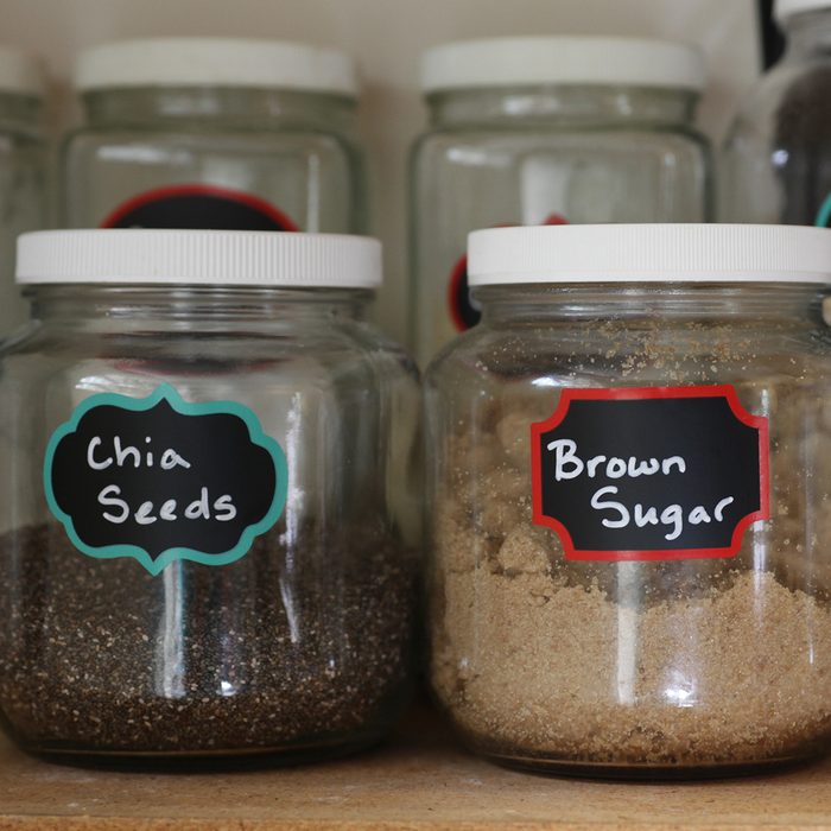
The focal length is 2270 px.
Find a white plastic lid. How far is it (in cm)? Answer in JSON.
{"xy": [198, 257], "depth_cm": 70.6}
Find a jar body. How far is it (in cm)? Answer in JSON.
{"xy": [215, 162], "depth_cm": 83.9}
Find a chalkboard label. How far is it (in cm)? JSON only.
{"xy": [163, 480], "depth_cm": 70.3}
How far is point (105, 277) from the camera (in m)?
0.710
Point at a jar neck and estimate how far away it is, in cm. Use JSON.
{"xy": [651, 302], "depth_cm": 70.3}
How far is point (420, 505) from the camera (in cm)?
75.3
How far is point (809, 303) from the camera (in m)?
0.721
